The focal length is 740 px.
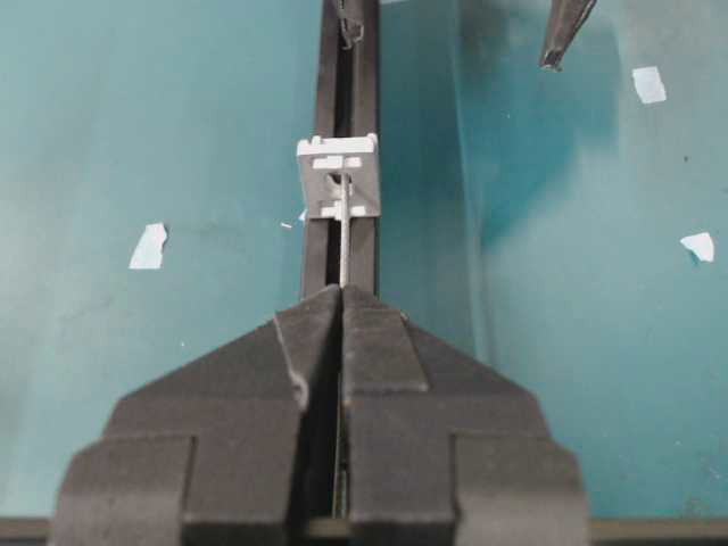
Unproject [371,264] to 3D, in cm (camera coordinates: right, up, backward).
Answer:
(0.3, 0.5, -19.4)

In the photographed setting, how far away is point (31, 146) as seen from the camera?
274mm

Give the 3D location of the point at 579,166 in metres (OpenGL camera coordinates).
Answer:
(0.075, 0.040, -0.253)

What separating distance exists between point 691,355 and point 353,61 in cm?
13.7

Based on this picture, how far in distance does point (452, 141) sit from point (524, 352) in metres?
0.085

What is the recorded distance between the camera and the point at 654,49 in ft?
0.923

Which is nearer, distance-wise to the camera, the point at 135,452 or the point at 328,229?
the point at 135,452

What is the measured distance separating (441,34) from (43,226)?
0.167 m

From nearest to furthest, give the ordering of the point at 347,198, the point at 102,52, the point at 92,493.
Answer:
the point at 92,493
the point at 347,198
the point at 102,52

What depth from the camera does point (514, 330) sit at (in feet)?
0.726

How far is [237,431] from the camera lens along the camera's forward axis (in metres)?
0.076

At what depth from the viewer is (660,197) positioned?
244 mm

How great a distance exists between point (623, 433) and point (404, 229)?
9.2 cm

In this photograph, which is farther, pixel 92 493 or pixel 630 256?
pixel 630 256

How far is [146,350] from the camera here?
22.5 cm

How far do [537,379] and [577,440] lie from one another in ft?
0.067

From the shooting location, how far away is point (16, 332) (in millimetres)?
232

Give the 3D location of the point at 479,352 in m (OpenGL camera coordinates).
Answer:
(0.035, -0.020, -0.218)

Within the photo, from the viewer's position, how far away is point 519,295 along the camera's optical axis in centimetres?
22.7

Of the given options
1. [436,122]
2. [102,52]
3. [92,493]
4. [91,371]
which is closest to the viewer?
[92,493]

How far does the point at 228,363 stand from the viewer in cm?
9.5

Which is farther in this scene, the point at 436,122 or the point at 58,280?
the point at 436,122

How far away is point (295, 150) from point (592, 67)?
0.382 ft
